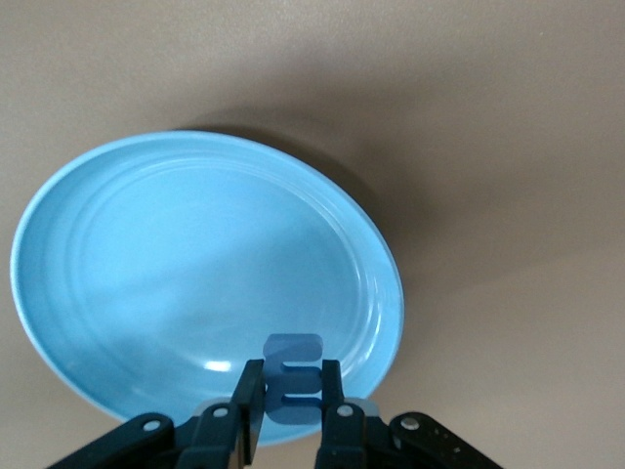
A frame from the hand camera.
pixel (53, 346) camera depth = 20 centimetres
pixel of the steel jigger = No steel jigger visible
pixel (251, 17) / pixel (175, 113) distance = 5 centimetres
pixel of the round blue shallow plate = (146, 275)
